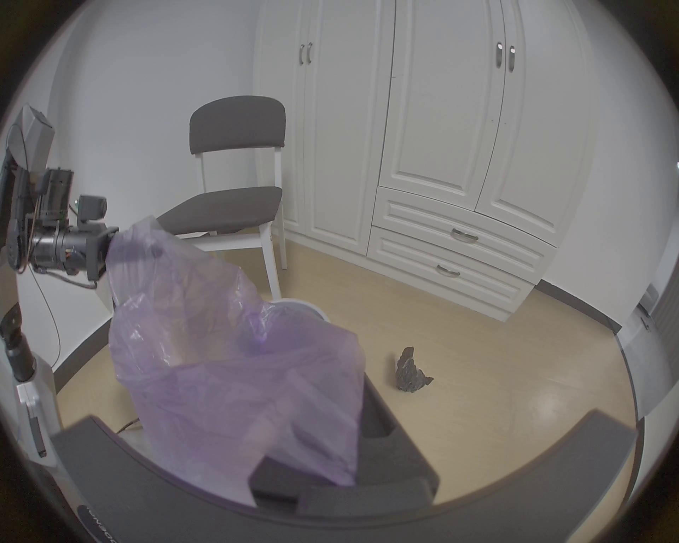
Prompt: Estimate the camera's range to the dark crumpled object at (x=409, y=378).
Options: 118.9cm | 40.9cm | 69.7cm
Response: 40.9cm

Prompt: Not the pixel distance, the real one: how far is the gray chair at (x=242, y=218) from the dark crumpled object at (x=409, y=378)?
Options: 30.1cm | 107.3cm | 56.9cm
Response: 56.9cm

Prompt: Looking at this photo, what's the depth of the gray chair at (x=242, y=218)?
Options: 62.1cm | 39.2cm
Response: 39.2cm

